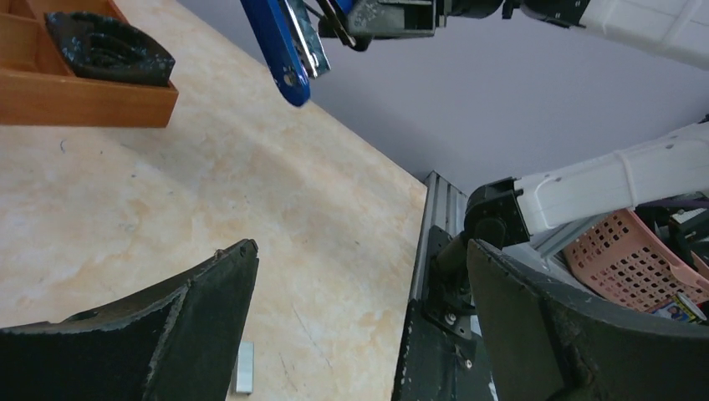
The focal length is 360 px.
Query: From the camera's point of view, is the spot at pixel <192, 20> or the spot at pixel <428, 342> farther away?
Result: the spot at pixel <192, 20>
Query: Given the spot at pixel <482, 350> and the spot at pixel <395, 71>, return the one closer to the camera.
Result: the spot at pixel <482, 350>
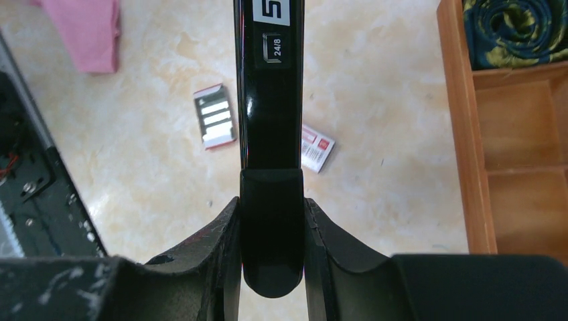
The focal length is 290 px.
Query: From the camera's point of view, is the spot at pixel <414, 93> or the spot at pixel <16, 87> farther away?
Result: the spot at pixel <16, 87>
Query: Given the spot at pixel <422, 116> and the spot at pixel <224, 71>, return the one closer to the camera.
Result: the spot at pixel <422, 116>
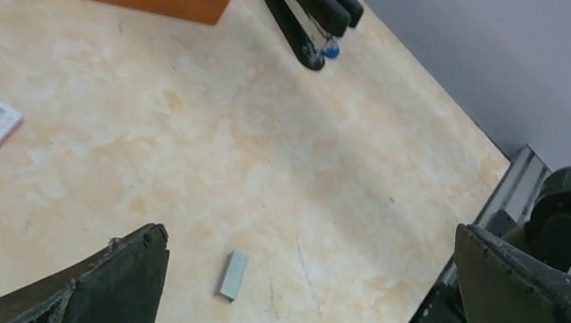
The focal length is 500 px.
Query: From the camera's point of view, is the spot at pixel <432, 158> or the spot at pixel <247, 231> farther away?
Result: the spot at pixel <432, 158>
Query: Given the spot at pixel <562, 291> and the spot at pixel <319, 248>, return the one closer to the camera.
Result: the spot at pixel <562, 291>
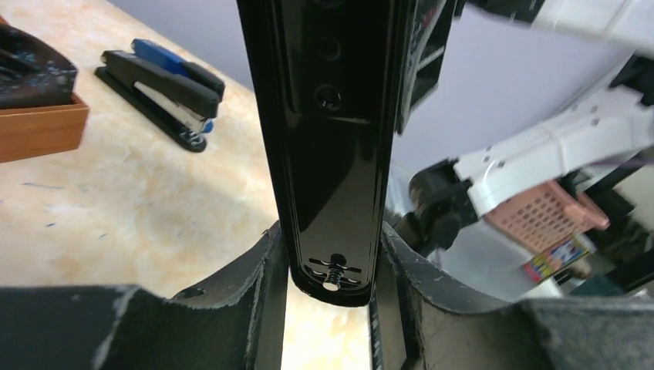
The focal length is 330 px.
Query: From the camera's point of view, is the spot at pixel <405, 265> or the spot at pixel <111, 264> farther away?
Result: the spot at pixel <111, 264>
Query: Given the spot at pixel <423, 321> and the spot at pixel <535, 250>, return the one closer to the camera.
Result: the spot at pixel <423, 321>
